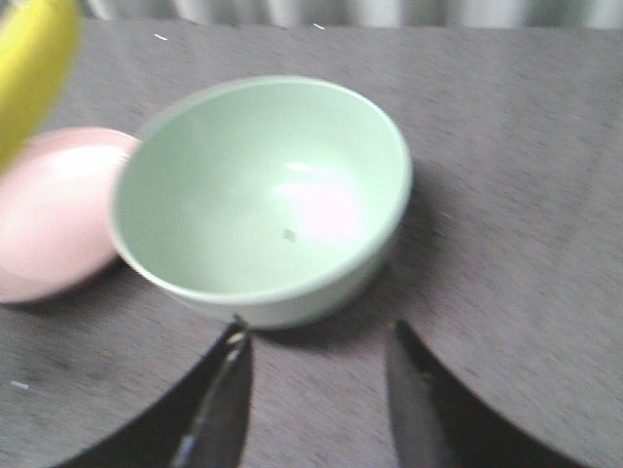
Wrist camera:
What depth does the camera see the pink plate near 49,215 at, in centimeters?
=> Approximately 44.3 centimeters.
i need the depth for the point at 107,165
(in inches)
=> Approximately 18.7 inches.
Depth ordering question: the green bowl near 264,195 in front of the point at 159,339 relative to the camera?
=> No.
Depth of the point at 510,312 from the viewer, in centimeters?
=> Approximately 32.6 centimeters.
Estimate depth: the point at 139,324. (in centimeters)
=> Approximately 35.7 centimeters.
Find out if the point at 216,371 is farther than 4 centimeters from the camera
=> Yes.
